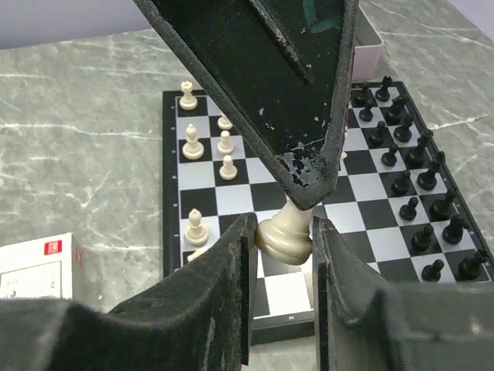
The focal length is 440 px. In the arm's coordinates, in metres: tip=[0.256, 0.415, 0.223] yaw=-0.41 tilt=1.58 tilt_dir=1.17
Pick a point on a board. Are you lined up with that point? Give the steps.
Board: pixel (362, 206)
Where the gripper would land if lowered straight down: (287, 228)
Offset right in the picture ≈ 0.085 m
Offset up in the picture ≈ 0.158 m
Picture right, in the arm's axes = (cos(yaw), sin(yaw)) = (cos(-0.41), sin(-0.41)) = (0.917, -0.399)
Picture up, in the arm's axes = (-sin(yaw), cos(yaw)) = (0.399, 0.917)
Move = offset right × picture right + offset up × picture up = 0.085 × (0.917, -0.399) + 0.158 × (0.399, 0.917) = (0.141, 0.111) m
New position = tip + move = (0.256, 0.415) + (0.141, 0.111) = (0.397, 0.526) m
Length of the move = √(0.141² + 0.111²) = 0.179 m
Lined up (within 0.02 m)? 0.179 ≥ 0.02, so no
